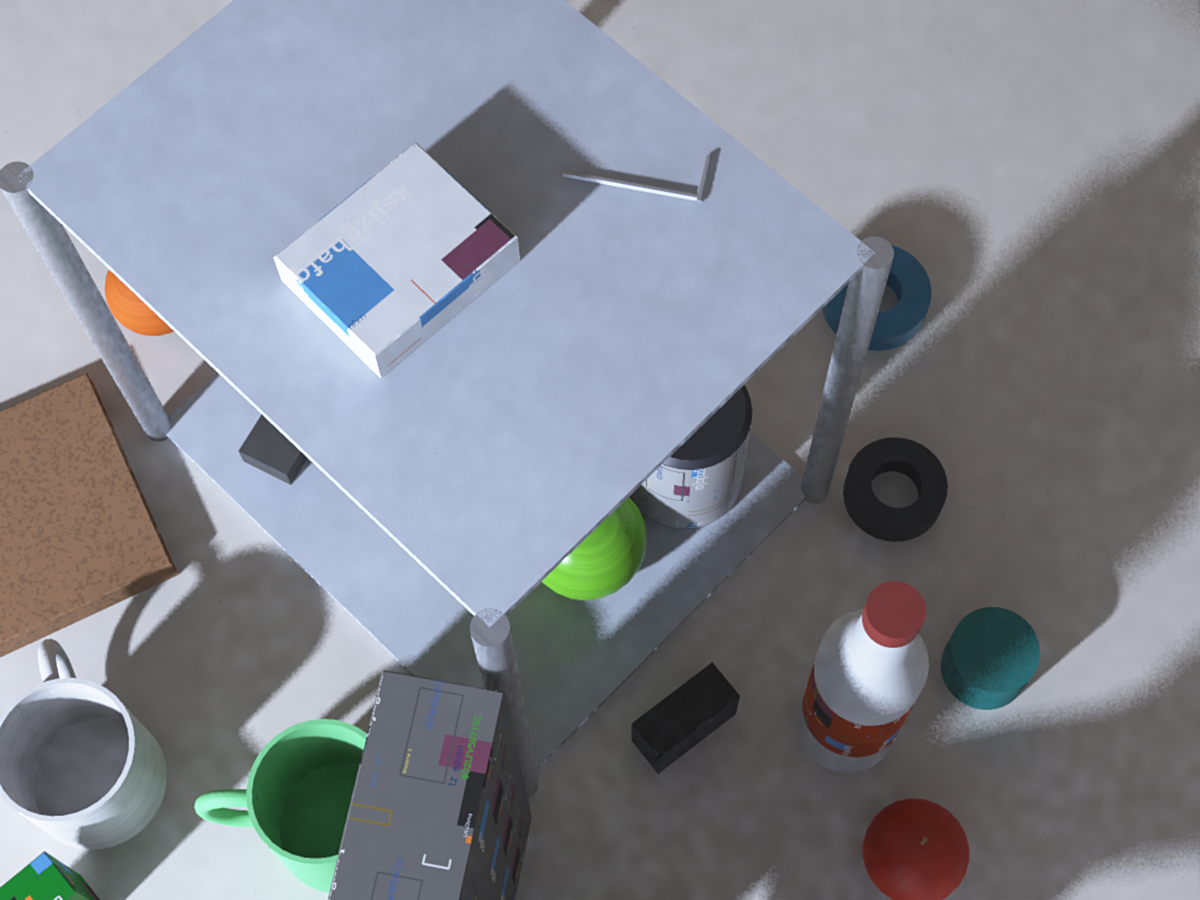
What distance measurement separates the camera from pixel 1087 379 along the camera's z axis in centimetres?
126.1

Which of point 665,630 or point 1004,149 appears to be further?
point 1004,149

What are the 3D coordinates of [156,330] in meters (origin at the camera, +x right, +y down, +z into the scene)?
(-0.287, -0.077, 1.249)

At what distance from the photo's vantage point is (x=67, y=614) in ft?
3.90

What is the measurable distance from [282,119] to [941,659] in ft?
1.71

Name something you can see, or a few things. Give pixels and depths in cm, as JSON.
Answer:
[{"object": "box", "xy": [398, 259], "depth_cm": 90.9}, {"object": "cylinder", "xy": [990, 658], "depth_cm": 114.9}]

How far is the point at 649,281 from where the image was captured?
3.055 feet

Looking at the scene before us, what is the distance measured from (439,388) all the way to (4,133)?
578 millimetres

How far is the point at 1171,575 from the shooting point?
1210mm

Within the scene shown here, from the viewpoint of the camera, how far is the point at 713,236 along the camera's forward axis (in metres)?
0.94

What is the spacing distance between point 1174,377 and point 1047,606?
0.601ft

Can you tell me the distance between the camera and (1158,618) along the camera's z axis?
119.9cm

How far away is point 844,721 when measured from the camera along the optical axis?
106.3cm

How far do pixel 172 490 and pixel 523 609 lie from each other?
24.1 cm

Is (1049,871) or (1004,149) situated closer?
(1049,871)

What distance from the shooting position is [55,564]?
47.13 inches

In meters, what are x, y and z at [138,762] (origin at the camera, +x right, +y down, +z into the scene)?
(-0.263, 0.178, 1.100)

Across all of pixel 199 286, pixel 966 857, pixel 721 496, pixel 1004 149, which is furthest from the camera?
pixel 1004 149
